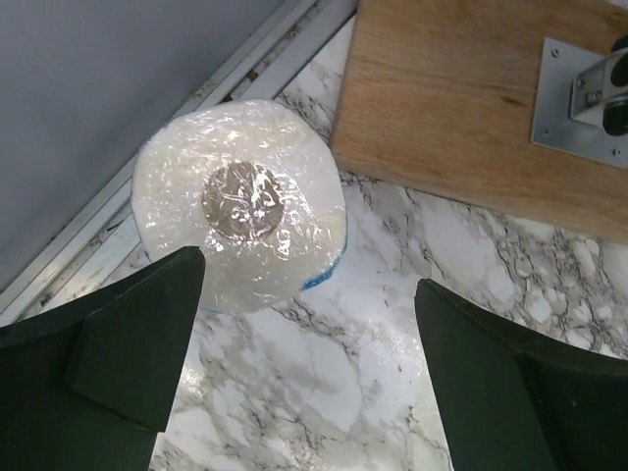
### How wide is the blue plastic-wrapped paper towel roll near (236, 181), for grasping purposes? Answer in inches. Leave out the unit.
3.9

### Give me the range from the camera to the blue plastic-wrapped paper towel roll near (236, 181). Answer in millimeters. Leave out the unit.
186

